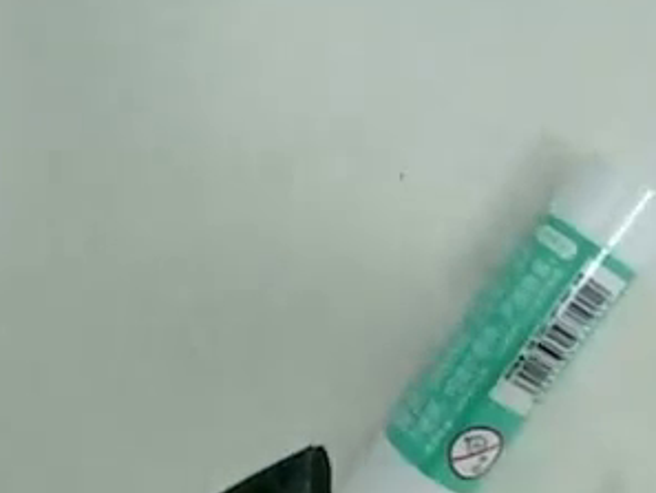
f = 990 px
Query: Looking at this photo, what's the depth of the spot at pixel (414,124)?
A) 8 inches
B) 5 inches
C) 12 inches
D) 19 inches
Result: A) 8 inches
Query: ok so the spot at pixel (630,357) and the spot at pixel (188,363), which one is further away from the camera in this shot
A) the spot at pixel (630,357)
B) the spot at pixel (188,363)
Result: B) the spot at pixel (188,363)
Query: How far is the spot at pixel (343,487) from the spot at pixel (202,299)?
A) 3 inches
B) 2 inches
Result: B) 2 inches
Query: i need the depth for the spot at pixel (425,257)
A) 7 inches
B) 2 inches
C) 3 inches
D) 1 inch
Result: A) 7 inches
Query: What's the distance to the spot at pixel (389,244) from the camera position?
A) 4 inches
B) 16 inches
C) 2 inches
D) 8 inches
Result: D) 8 inches
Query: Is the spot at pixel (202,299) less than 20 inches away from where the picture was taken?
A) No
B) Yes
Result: B) Yes
